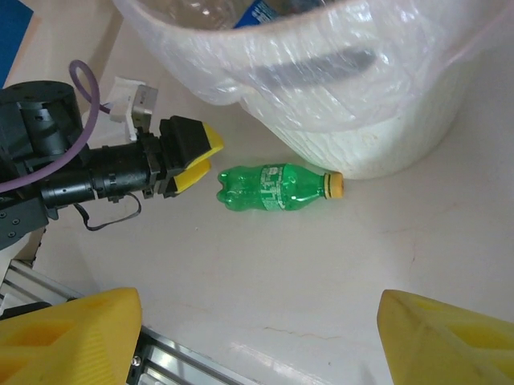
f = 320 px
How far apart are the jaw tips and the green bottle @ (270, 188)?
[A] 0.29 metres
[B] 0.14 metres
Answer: [A]
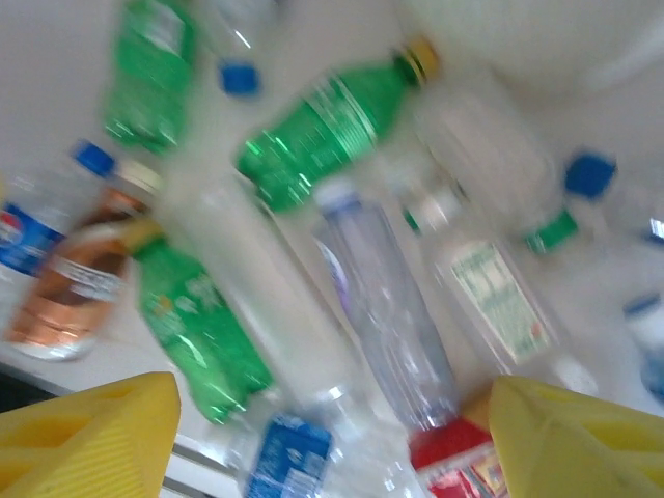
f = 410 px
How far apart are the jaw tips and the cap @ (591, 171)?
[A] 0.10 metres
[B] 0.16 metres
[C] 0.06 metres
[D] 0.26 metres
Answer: [D]
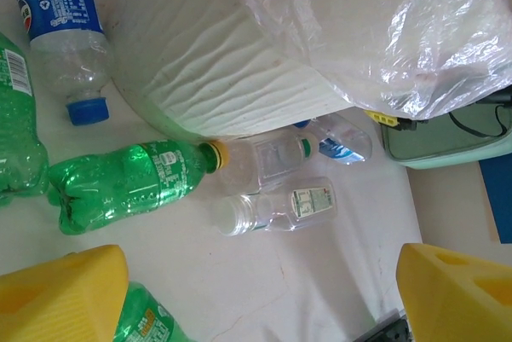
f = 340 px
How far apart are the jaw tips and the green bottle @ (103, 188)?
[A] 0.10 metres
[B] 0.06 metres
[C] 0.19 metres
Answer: [C]
